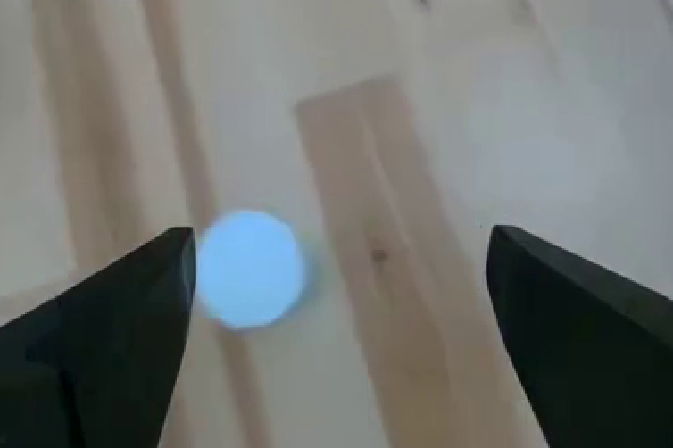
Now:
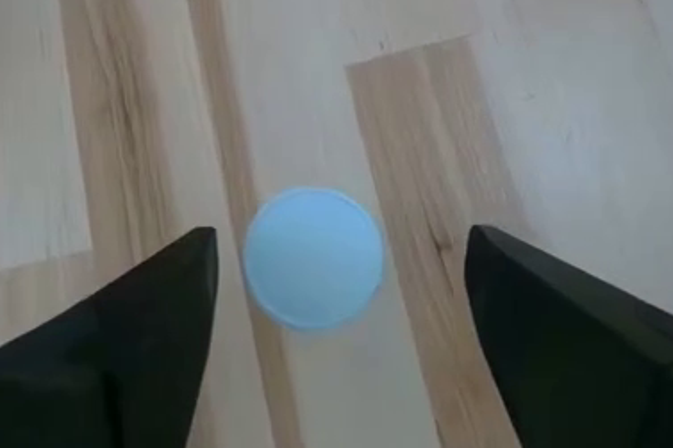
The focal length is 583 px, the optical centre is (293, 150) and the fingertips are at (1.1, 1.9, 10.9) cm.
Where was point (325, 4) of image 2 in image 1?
[273, 49]
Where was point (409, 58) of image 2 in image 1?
[347, 92]
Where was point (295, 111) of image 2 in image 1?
[249, 143]
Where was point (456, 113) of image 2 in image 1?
[388, 139]
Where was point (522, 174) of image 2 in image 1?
[446, 189]
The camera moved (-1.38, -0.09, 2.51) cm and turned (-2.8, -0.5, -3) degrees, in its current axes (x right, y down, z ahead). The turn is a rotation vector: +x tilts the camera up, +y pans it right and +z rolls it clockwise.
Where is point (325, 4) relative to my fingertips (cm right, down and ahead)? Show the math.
In image 1: (273, 49)
Lens distortion: small
Without the rotation = (273, 49) rotated by (2.8, 0.5, 3) degrees = (284, 19)
Disparity in x = 284 - 325 = -41 px
Pixels from centre = 284 - 293 = -9 px
Depth = (focal length * move right - pixels from centre * move ahead) / disparity = (583 * (-1.38) - (-9) * 2.51) / (-41) = (-804.54 - (-22.59)) / (-41) = -781.95 / (-41) = 19.1 cm
Right of the camera = (x - centre x) * depth / focal length = (325 - 293) * 19.1 / 583 = 1.0 cm
Down from the camera = (y - centre y) * depth / focal length = (4 - 150) * 19.1 / 583 = -4.8 cm
Offset = (right, down, depth) - fingertips = (1.0, -4.8, 19.1) - (1.1, 1.9, 10.9) = (-0.1, -6.7, 8.2) cm
Between the fingers? no
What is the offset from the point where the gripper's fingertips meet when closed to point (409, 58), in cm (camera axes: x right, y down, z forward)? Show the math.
In image 1: (347, 92)
Lens distortion: small
Without the rotation = (347, 92) rotated by (2.8, 0.5, 3) degrees = (356, 66)
Disparity in x = 356 - 409 = -53 px
Pixels from centre = 356 - 293 = 63 px
Depth = (focal length * move right - pixels from centre * move ahead) / disparity = (583 * (-1.38) - 63 * 2.51) / (-53) = (-804.54 - 158.13) / (-53) = -962.67 / (-53) = 18.2 cm
Right of the camera = (x - centre x) * depth / focal length = (409 - 293) * 18.2 / 583 = 3.6 cm
Down from the camera = (y - centre y) * depth / focal length = (58 - 150) * 18.2 / 583 = -2.9 cm
Offset = (right, down, depth) - fingertips = (3.6, -2.9, 18.2) - (1.1, 1.9, 10.9) = (2.5, -4.8, 7.3) cm
Between the fingers? no
